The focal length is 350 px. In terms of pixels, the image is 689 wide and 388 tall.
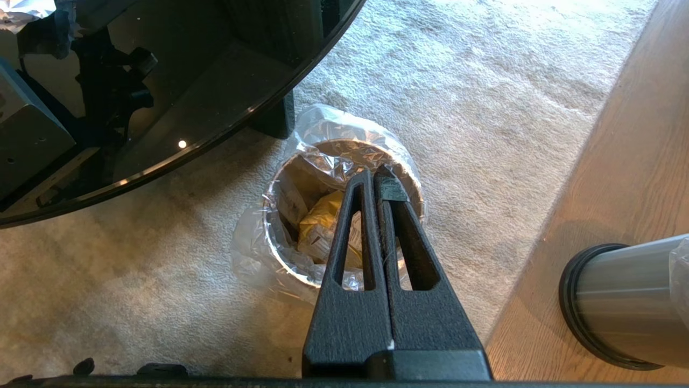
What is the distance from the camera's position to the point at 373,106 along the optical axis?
79.1 cm

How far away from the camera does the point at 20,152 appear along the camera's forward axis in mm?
287

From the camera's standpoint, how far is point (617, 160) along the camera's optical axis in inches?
28.91

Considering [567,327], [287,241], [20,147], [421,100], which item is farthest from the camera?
[421,100]

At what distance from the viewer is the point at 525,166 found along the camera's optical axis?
73.2 centimetres

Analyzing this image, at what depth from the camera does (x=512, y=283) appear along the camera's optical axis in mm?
663

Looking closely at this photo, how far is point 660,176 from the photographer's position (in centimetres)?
72.8

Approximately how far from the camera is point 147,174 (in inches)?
12.18

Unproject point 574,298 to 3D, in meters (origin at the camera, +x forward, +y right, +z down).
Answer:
(0.640, 0.433, 0.195)

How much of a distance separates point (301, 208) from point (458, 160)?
43.3cm

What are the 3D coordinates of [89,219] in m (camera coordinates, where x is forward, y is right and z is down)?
(0.721, -0.548, 0.050)

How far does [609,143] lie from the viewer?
0.745 metres

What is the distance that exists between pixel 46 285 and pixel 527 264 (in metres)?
0.971

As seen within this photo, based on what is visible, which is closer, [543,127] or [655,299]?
[655,299]

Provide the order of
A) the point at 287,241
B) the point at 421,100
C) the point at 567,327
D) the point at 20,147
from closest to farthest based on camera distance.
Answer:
the point at 20,147
the point at 287,241
the point at 567,327
the point at 421,100

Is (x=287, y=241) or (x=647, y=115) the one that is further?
(x=647, y=115)

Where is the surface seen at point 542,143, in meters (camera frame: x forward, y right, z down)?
(0.747, 0.433, -0.115)

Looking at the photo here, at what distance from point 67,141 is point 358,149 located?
0.294m

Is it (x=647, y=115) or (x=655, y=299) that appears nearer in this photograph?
(x=655, y=299)

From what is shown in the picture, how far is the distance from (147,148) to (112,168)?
0.116 ft

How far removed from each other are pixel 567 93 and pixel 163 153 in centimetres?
84.8

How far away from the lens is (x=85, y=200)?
0.303 meters

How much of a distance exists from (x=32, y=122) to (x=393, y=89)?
0.668 m
